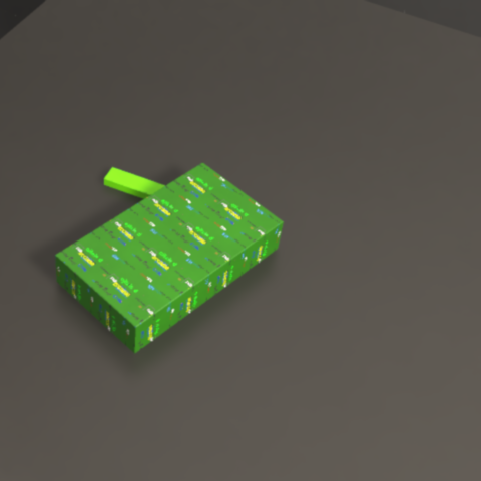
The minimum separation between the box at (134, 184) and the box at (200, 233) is 0.7 cm.
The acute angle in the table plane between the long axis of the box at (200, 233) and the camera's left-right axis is 47°.
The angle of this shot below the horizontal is 47°.
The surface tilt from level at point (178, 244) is 0°.
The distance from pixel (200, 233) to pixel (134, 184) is 13.9 cm.
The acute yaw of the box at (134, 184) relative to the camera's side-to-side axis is 21°.
